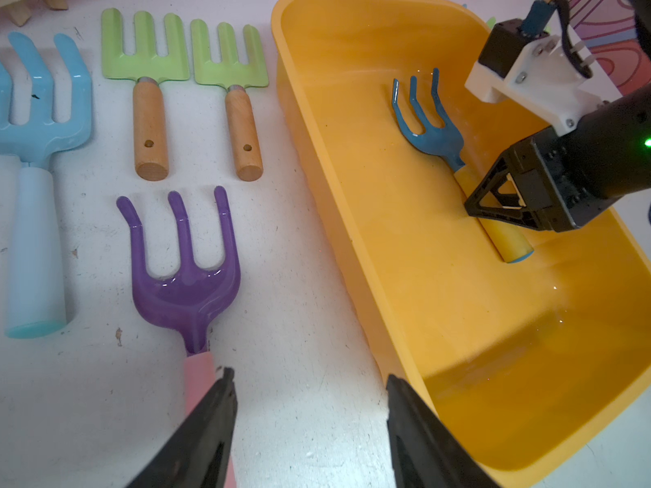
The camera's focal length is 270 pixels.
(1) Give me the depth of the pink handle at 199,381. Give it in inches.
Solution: About 6.3 inches
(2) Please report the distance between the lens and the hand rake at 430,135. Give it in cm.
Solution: About 30.7 centimetres
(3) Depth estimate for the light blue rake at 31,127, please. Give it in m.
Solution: About 0.183 metres
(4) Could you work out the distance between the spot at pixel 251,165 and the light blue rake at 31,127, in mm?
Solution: About 161 millimetres
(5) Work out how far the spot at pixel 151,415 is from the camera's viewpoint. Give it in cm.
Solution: About 15.9 centimetres
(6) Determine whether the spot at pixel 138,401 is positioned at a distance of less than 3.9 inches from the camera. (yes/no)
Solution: No
